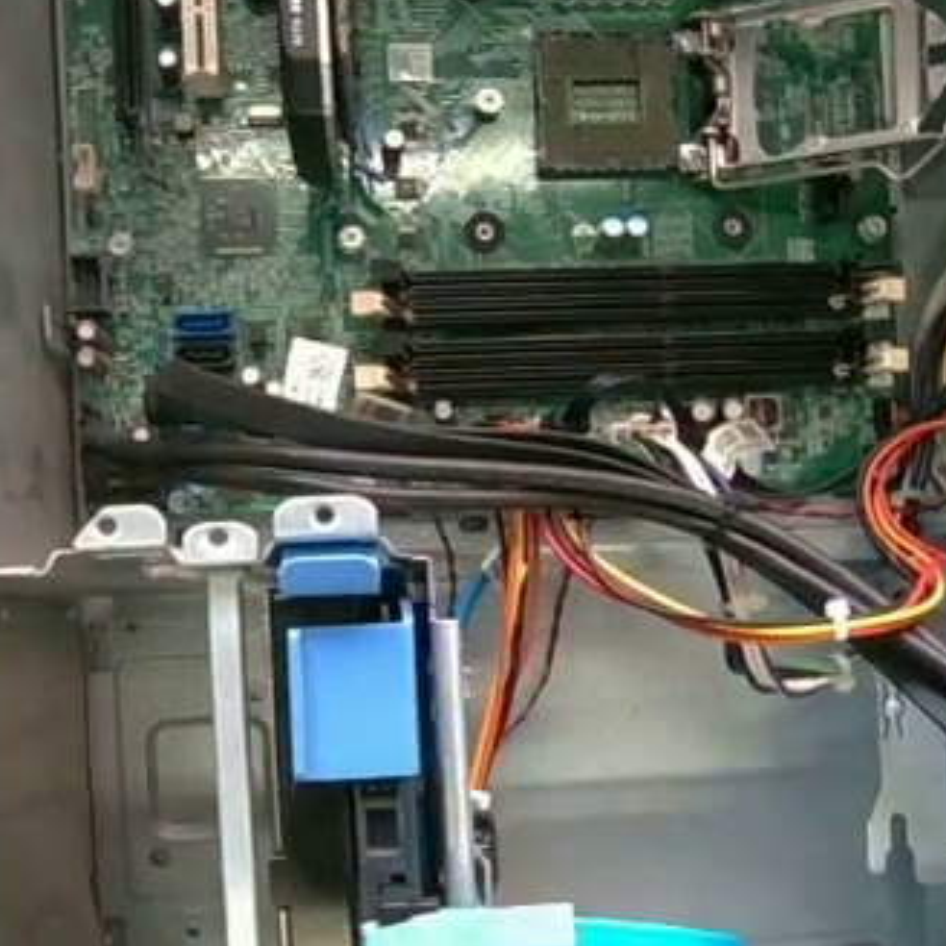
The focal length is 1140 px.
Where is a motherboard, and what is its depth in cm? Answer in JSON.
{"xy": [396, 171], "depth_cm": 33.3}
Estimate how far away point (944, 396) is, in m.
0.332
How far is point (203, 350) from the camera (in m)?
0.324
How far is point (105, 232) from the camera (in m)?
0.326
